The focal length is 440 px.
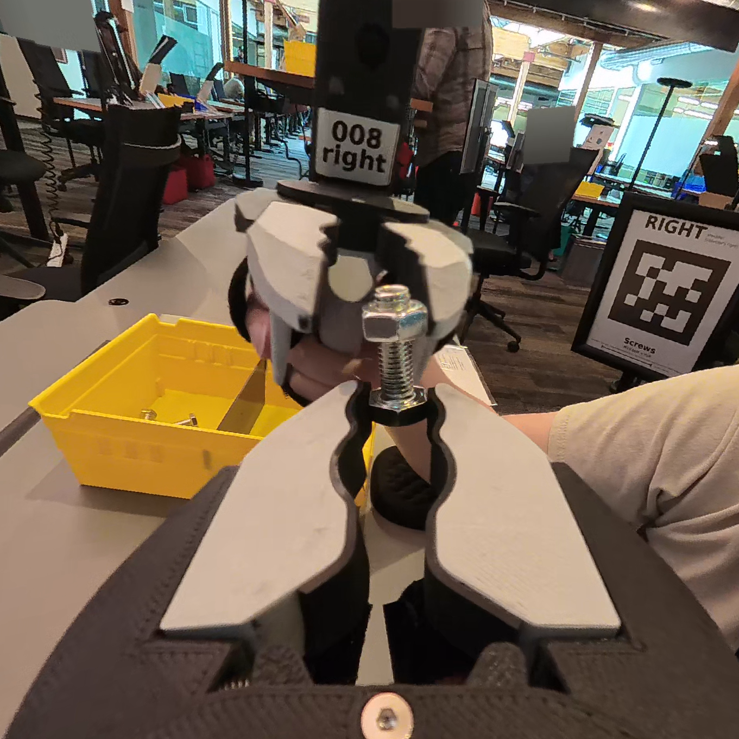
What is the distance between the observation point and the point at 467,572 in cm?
6.7

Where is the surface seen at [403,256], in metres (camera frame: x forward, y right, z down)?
(0.156, 0.013, -0.037)

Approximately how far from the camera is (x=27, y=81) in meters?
4.945

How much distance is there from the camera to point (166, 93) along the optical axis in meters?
4.836

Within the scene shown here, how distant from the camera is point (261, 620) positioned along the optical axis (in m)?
0.062

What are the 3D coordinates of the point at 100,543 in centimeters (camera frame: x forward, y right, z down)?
(39.0, -23.6, 15.8)

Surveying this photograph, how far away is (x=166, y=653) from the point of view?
59 mm

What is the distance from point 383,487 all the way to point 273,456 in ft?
1.282

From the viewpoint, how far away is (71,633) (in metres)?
0.062

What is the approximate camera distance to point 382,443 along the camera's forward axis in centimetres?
56.7

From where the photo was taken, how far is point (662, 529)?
332 mm

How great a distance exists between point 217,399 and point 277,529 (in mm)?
557

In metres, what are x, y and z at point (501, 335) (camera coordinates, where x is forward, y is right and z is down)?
(2.785, 0.857, -0.188)

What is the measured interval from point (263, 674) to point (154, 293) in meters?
1.024

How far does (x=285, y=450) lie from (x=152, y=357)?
53.4 centimetres

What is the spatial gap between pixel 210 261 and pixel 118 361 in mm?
747

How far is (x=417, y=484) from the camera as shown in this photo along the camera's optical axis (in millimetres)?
478
